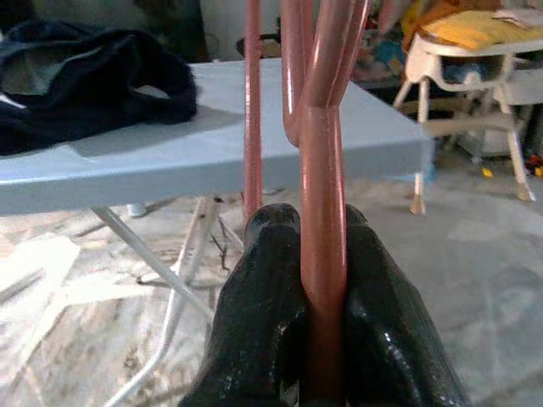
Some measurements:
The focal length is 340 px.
**I need to know which is nearer the camera, the spot at (x=287, y=275) or the spot at (x=118, y=36).**
Going with the spot at (x=287, y=275).

**what depth is the spot at (x=103, y=191) at
I need it in cm.**
About 37.4 cm.

**Which is more close to camera, the spot at (x=180, y=103) or the spot at (x=72, y=283)?**
The spot at (x=180, y=103) is nearer the lens.

**Which is nearer in depth, the spot at (x=104, y=356) or the spot at (x=131, y=393)?**
The spot at (x=131, y=393) sits closer.

**How much is the distance from the spot at (x=118, y=36) to the spot at (x=72, y=283) (cm)?**
Around 117.6 cm, point to point.

